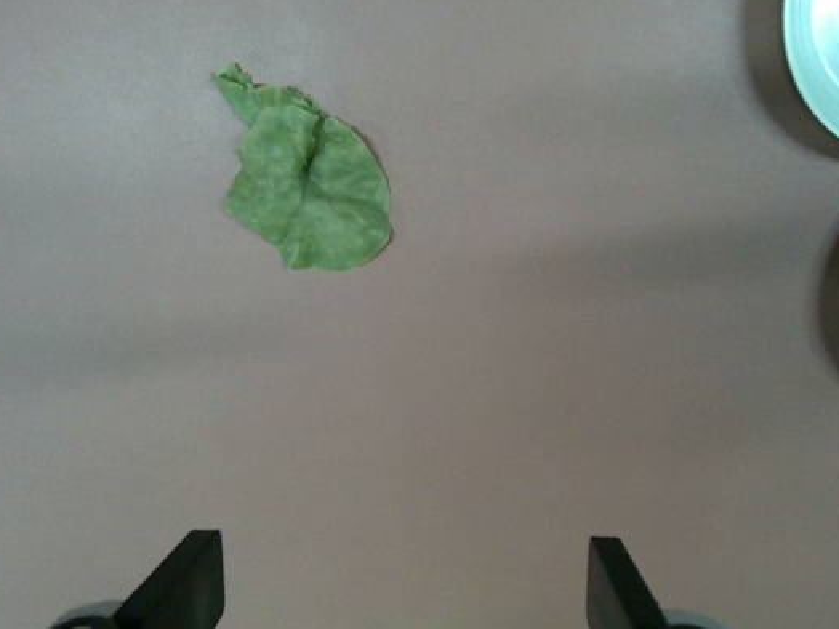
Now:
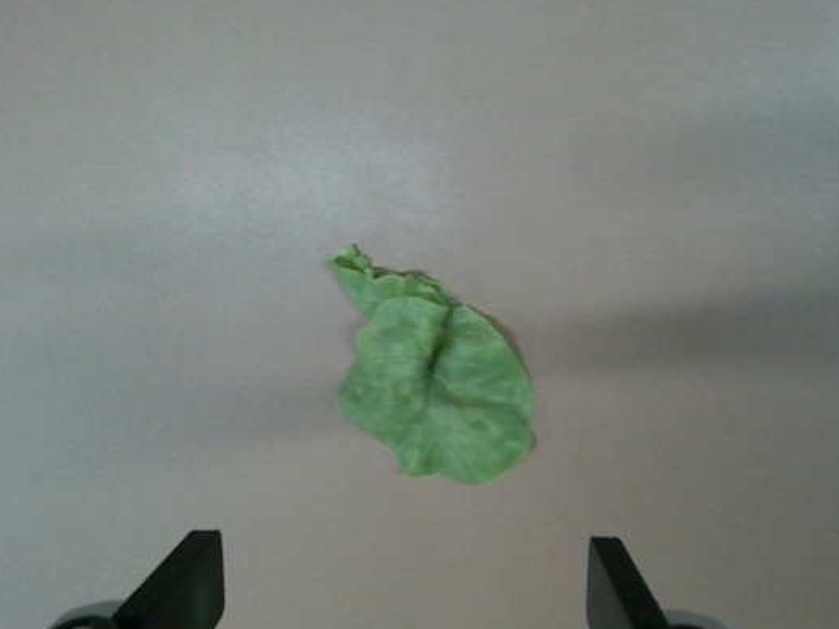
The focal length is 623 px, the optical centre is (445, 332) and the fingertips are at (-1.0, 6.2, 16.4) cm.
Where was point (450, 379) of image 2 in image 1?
[322, 180]
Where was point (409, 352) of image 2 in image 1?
[287, 153]
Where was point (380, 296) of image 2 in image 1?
[260, 107]
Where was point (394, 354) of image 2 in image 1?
[274, 155]
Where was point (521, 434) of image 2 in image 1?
[382, 225]
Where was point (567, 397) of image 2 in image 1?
[418, 196]
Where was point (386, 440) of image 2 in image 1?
[270, 238]
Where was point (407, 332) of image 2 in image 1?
[285, 136]
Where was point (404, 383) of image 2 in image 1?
[283, 180]
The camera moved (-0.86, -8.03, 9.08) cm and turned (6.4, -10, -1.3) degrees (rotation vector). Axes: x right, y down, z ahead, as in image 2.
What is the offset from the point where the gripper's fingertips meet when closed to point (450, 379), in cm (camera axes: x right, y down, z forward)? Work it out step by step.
Same point in image 1: (322, 180)
Lens distortion: small
Without the rotation = (322, 180) rotated by (-6.4, 10, 1.3) degrees = (436, 253)
Shift in y = 253 - 379 = -126 px
Pixels from centre = 253 - 332 = -79 px
Depth = (focal length × move down - pixels from centre × move ahead) / shift = (623 × (-8.03) - (-79) × 9.08) / (-126) = (-5002.69 - (-717.32)) / (-126) = -4285.37 / (-126) = 34.0 cm
Right of the camera = (x - centre x) × depth / focal length = (450 - 445) × 34.0 / 623 = 0.3 cm
Down from the camera = (y - centre y) × depth / focal length = (379 - 332) × 34.0 / 623 = 2.6 cm
From the fingertips = (right, down, depth) - fingertips = (0.3, 2.6, 34.0) - (-1.0, 6.2, 16.4) = (1.3, -3.6, 17.6) cm
Between the fingers? no
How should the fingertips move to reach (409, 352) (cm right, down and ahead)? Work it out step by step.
Same point in image 1: (287, 153)
Lens distortion: small
Without the rotation = (287, 153) rotated by (-6.4, 10, 1.3) degrees = (405, 228)
Shift in y = 228 - 352 = -124 px
Pixels from centre = 228 - 332 = -104 px
Depth = (focal length × move down - pixels from centre × move ahead) / shift = (623 × (-8.03) - (-104) × 9.08) / (-124) = (-5002.69 - (-944.32)) / (-124) = -4058.37 / (-124) = 32.7 cm
Right of the camera = (x - centre x) × depth / focal length = (409 - 445) × 32.7 / 623 = -1.9 cm
Down from the camera = (y - centre y) × depth / focal length = (352 - 332) × 32.7 / 623 = 1.0 cm
From the fingertips = (right, down, depth) - fingertips = (-1.9, 1.0, 32.7) - (-1.0, 6.2, 16.4) = (-0.9, -5.2, 16.3) cm
Between the fingers? no
